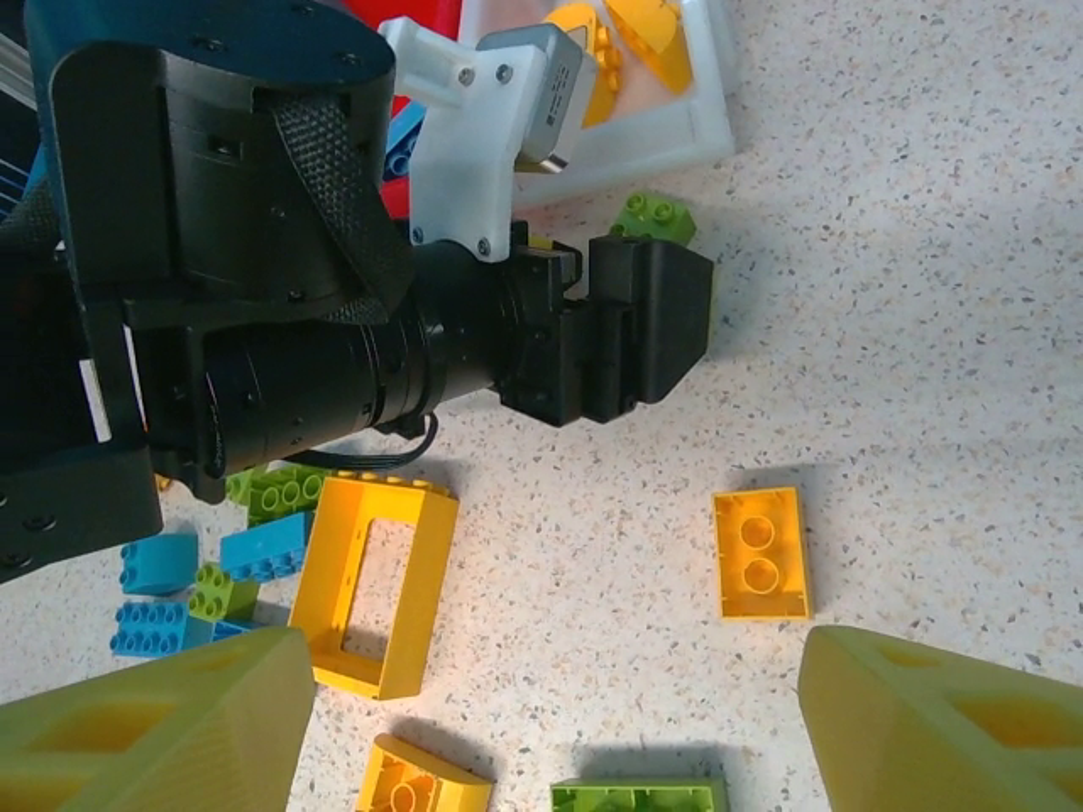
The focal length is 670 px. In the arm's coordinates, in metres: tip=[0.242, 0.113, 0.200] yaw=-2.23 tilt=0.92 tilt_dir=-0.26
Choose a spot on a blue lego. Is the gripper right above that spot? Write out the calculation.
Blue lego: at (264, 554)
Going straight down, the gripper lands at: (778, 658)
Gap right in the picture ≈ -0.249 m
Gap up in the picture ≈ 0.054 m
Picture right, in the arm's axes = (cos(yaw), sin(yaw)) = (cos(-2.23), sin(-2.23)) = (-0.612, -0.790)
Picture up, in the arm's axes = (-sin(yaw), cos(yaw)) = (0.790, -0.612)
Move = gap right * picture right + gap up * picture up = -0.249 * (-0.612, -0.790) + 0.054 * (0.790, -0.612) = (0.195, 0.164) m
Goal = tip + move = (0.242, 0.113) + (0.195, 0.164) = (0.437, 0.277) m
Length of the move = sqrt(0.195^2 + 0.164^2) = 0.255 m
Lined up (within 0.02 m)? 0.255 >= 0.02, so no
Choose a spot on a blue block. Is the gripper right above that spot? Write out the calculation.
Blue block: at (159, 562)
Going straight down, the gripper lands at: (778, 658)
Gap right in the picture ≈ -0.355 m
Gap up in the picture ≈ 0.058 m
Picture right, in the arm's axes = (cos(yaw), sin(yaw)) = (cos(-2.23), sin(-2.23)) = (-0.612, -0.790)
Picture up, in the arm's axes = (-sin(yaw), cos(yaw)) = (0.790, -0.612)
Move = gap right * picture right + gap up * picture up = -0.355 * (-0.612, -0.790) + 0.058 * (0.790, -0.612) = (0.263, 0.245) m
Goal = tip + move = (0.242, 0.113) + (0.263, 0.245) = (0.505, 0.358) m
Length of the move = sqrt(0.263^2 + 0.245^2) = 0.359 m
Lined up (within 0.02 m)? 0.359 >= 0.02, so no
